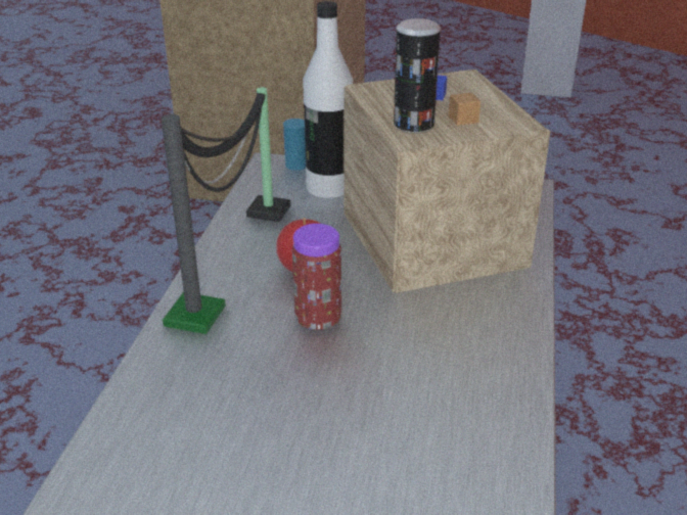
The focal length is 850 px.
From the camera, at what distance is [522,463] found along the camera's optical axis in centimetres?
89.7

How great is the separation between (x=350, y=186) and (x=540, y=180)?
28.9 centimetres

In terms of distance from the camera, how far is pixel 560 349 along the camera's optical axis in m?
2.186

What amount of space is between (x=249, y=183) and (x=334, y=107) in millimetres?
216

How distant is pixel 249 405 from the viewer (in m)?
0.972

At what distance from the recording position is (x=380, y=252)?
3.857 ft

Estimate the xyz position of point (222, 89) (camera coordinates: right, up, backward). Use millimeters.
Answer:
(-369, 513, -2595)

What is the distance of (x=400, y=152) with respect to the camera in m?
1.038

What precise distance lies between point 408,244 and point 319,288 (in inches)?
5.75

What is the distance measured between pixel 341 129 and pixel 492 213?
0.303m

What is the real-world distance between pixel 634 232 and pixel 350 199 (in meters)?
1.648

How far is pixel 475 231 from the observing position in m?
1.137

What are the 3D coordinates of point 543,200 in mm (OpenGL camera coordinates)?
(320, 91, -1360)

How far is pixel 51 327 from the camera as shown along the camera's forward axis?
2268mm

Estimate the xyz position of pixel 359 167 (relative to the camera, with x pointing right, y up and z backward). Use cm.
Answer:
(2.2, 12.8, -120.5)

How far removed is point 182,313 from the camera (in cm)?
109.1

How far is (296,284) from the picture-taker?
1055 millimetres

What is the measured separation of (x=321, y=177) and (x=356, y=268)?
0.213 m
